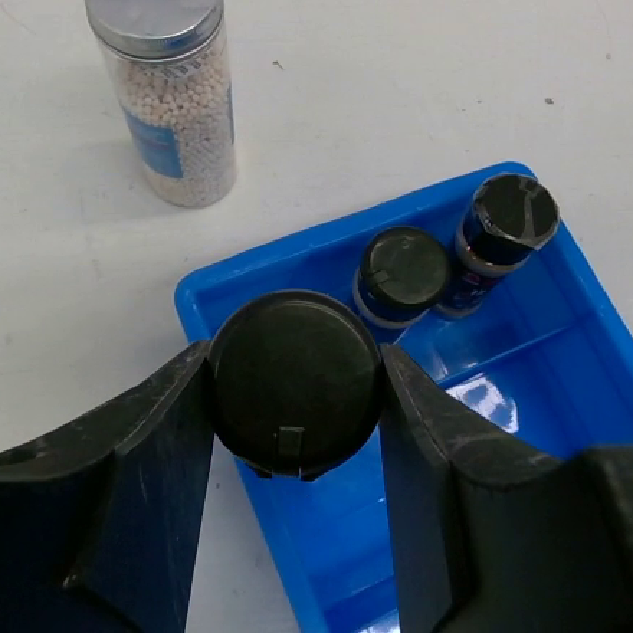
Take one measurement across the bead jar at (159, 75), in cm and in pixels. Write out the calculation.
True size ≈ 5.5 cm
Edge pixels: (112, 83), (227, 64)
Size in the image = √((227 - 112)² + (83 - 64)²) = 117 px
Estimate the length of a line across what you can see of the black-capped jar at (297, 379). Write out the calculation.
True size ≈ 4.2 cm
Edge pixels: (288, 291), (308, 478)
Size in the image = √((308 - 288)² + (478 - 291)²) = 188 px
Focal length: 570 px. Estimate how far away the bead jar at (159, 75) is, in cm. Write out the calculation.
Depth = focal length · true size / size in the image = 570 · 5.5 / 117 = 26.8 cm
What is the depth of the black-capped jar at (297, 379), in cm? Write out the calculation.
Depth = focal length · true size / size in the image = 570 · 4.2 / 188 = 12.7 cm
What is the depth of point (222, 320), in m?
0.30
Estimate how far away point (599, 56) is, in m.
0.45
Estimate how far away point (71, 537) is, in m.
0.06
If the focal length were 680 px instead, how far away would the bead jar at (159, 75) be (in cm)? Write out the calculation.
Depth = focal length · true size / size in the image = 680 · 5.5 / 117 = 32.0 cm
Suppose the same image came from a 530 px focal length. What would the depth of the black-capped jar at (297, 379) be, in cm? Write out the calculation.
Depth = focal length · true size / size in the image = 530 · 4.2 / 188 = 11.8 cm
